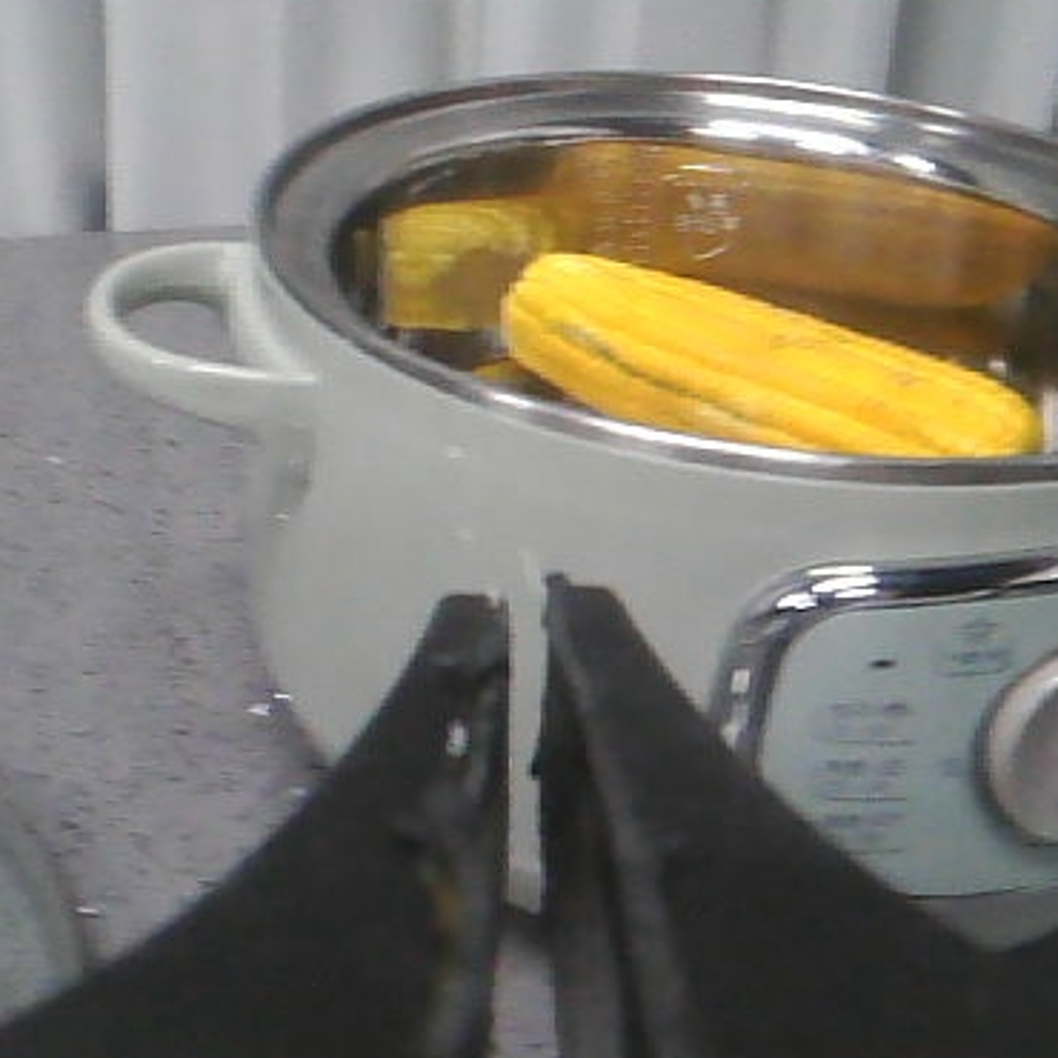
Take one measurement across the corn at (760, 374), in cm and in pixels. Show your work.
True size ≈ 15.5 cm
Opposite edges: (505, 311), (1040, 444)
Size in pixels = √((1040 - 505)² + (444 - 311)²) = 551 px
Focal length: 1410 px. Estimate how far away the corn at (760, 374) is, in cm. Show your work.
Distance from the camera = focal length · true size / size in pixels = 1410 · 15.5 / 551 = 39.7 cm
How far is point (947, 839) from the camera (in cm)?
25.6
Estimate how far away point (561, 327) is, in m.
0.407
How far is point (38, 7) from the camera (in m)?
0.602
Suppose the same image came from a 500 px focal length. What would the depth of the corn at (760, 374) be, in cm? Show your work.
Distance from the camera = focal length · true size / size in pixels = 500 · 15.5 / 551 = 14.1 cm
